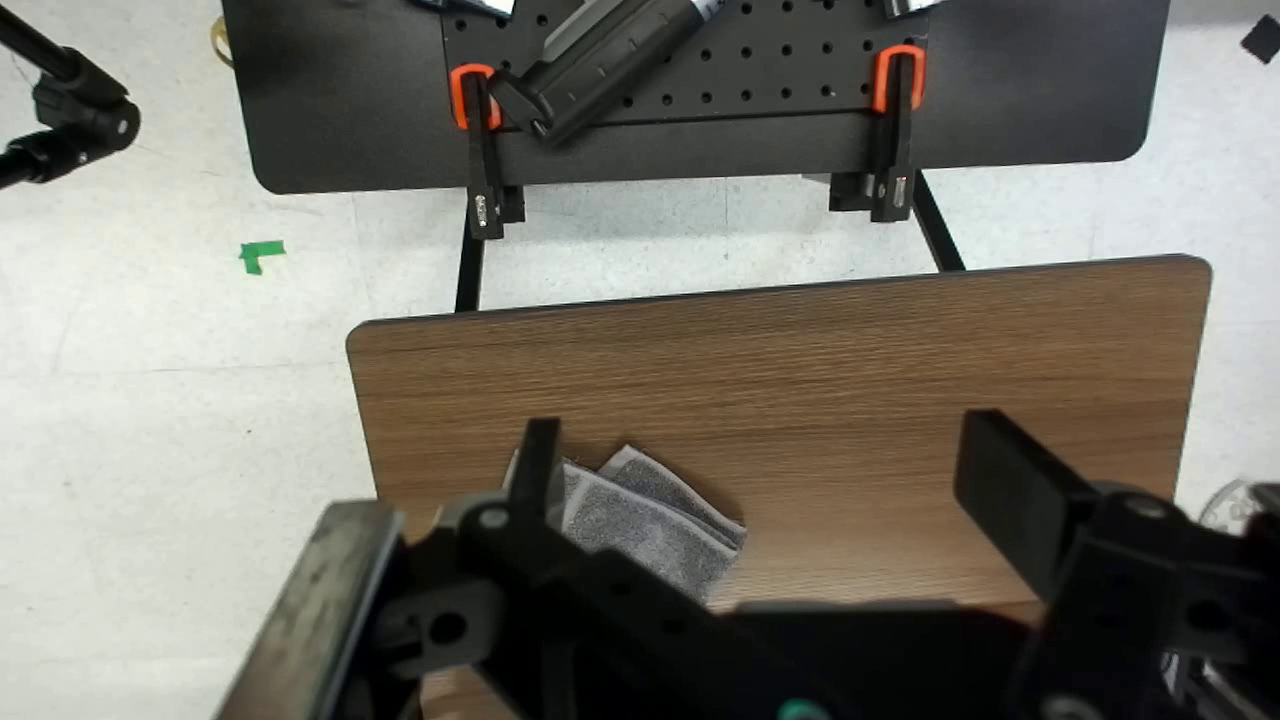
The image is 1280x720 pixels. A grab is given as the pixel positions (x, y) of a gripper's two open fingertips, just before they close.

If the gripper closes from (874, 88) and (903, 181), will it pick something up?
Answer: No

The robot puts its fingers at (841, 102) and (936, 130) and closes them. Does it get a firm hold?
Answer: Yes

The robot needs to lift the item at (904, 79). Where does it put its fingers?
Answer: [[860, 137], [918, 136]]

